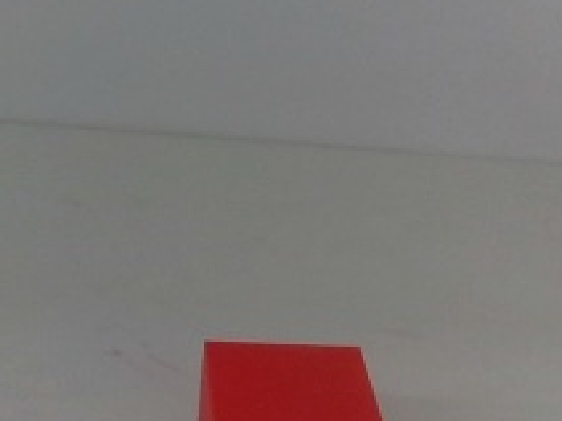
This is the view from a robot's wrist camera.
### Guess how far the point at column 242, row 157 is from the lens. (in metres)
0.652 metres

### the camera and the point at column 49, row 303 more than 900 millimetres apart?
no

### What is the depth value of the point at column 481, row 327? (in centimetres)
52.3 centimetres

